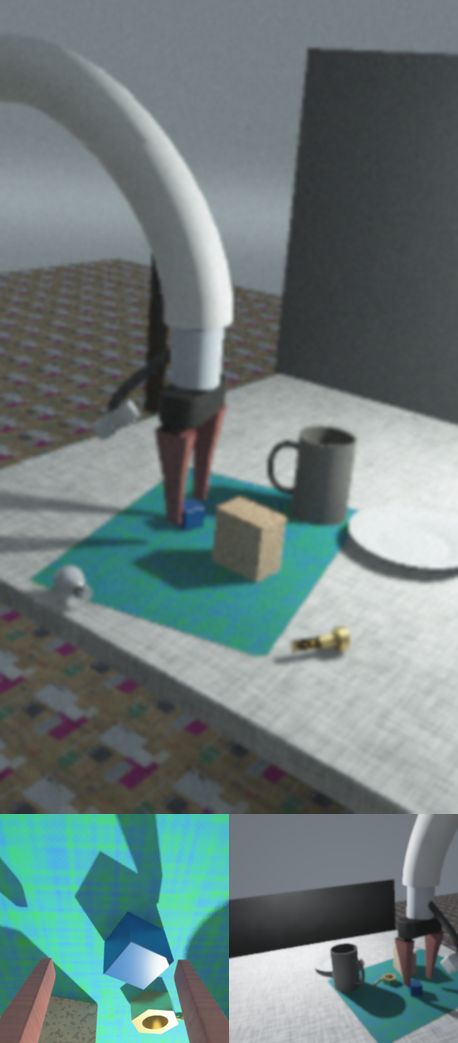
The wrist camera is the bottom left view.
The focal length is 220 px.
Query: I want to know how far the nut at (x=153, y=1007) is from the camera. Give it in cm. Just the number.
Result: 16
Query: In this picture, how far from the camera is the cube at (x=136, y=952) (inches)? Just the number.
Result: 4
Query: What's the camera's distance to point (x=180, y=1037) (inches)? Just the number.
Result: 9
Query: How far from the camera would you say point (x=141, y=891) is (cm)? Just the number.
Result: 12
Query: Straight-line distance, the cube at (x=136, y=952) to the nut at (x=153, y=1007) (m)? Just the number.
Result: 0.07
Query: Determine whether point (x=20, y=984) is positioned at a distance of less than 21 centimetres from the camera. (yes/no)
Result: yes
